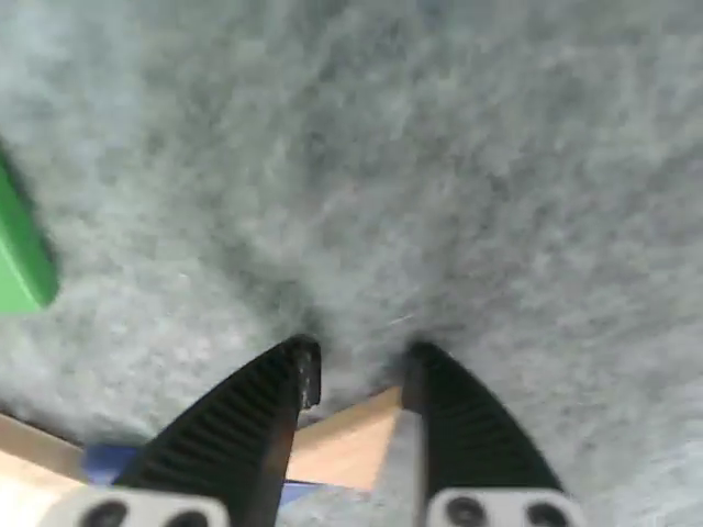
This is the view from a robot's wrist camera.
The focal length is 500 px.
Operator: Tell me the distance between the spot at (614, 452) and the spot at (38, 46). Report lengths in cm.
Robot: 16.0 centimeters.
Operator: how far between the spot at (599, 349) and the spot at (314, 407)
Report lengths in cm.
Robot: 6.9 centimeters.
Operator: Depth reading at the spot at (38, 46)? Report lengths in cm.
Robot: 7.4 centimeters.
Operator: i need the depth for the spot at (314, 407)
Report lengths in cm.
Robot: 12.7 centimeters.
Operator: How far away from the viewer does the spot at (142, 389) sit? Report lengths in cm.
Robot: 12.2 centimeters.
